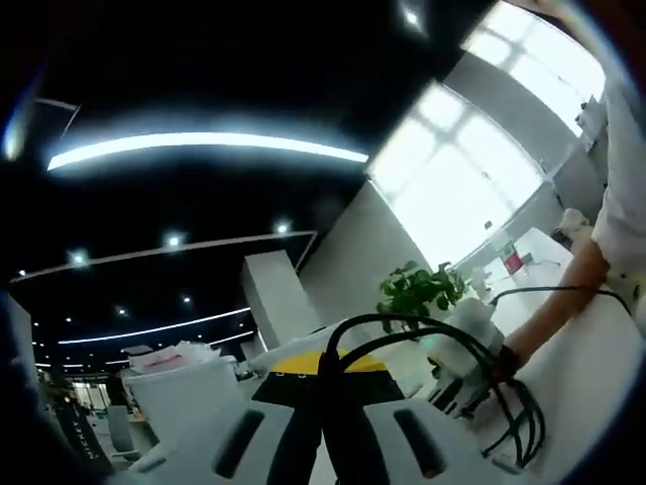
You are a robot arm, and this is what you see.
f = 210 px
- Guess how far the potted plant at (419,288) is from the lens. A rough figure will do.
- The potted plant at (419,288) sits 32 inches from the camera.
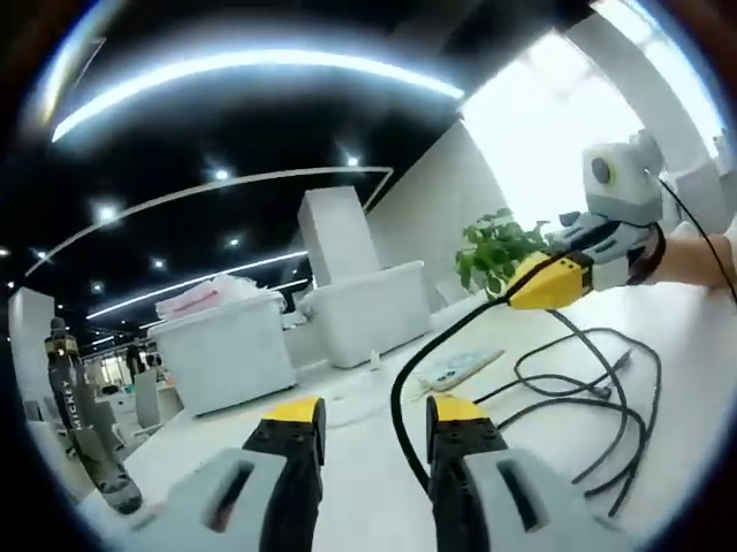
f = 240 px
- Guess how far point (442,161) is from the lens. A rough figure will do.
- Point (442,161) sits 115 inches from the camera.
